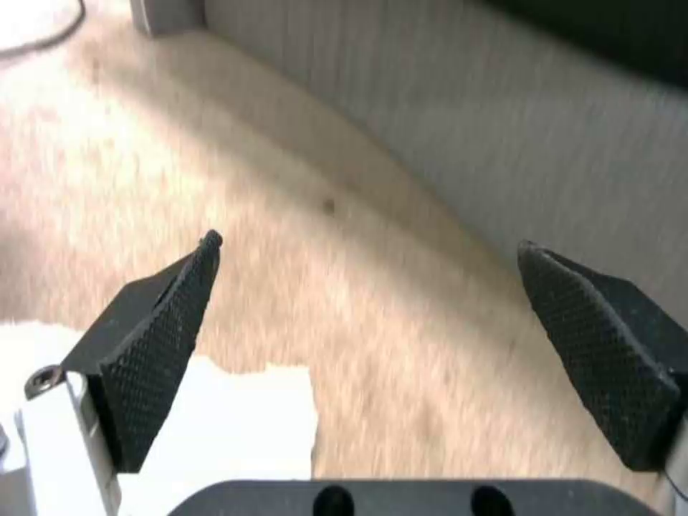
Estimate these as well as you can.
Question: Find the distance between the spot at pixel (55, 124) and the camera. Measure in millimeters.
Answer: About 395 mm.

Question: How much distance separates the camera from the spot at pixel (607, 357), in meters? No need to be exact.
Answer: About 0.08 m.

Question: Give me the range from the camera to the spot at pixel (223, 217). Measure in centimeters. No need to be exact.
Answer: About 35 cm.

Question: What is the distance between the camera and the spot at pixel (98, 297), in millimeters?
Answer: About 279 mm.

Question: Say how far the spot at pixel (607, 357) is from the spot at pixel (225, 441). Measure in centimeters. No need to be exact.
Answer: About 21 cm.

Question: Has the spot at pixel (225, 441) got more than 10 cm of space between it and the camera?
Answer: Yes.

